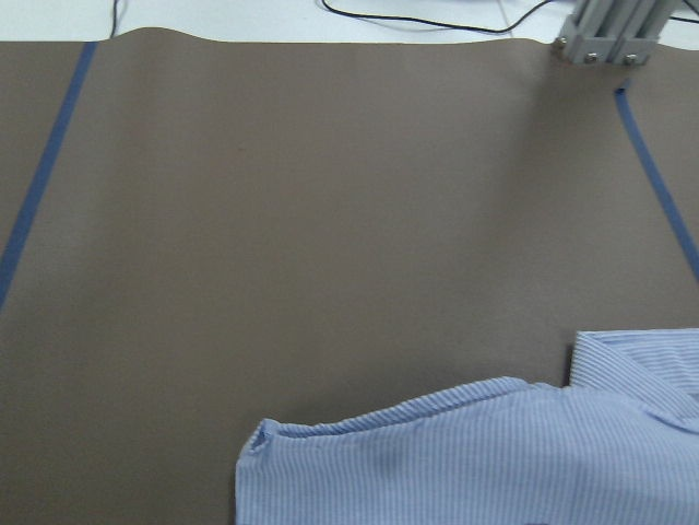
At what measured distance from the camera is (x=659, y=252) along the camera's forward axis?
0.31 metres

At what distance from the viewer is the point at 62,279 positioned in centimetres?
27.2

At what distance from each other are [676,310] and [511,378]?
11.4 centimetres

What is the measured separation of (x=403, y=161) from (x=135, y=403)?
8.40 inches

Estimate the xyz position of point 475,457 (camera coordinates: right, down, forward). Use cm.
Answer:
(5.7, 8.8, 23.1)

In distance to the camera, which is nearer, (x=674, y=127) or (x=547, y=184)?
(x=547, y=184)

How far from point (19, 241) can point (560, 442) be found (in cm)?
30.5

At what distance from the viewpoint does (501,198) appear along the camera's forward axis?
32.2 centimetres

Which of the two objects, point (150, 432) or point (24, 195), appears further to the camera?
point (24, 195)

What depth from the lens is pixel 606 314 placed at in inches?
11.09

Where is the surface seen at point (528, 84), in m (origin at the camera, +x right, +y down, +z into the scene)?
(0.135, -0.137, 0.386)

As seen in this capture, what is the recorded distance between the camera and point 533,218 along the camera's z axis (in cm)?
31.5

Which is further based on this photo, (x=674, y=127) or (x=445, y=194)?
(x=674, y=127)

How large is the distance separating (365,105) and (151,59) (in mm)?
162

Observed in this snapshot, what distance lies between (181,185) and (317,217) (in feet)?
0.28

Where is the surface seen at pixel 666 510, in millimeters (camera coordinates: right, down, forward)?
(140, 108, 223)

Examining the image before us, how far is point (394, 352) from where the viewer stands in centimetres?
26.2

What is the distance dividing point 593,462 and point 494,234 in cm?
13.4

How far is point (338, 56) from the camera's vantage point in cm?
39.1

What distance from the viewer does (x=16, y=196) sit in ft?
0.99

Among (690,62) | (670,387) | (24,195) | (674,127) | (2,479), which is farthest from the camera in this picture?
(690,62)

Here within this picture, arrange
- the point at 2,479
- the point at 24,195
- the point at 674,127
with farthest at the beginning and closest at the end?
the point at 674,127
the point at 24,195
the point at 2,479

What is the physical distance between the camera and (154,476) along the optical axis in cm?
22.3
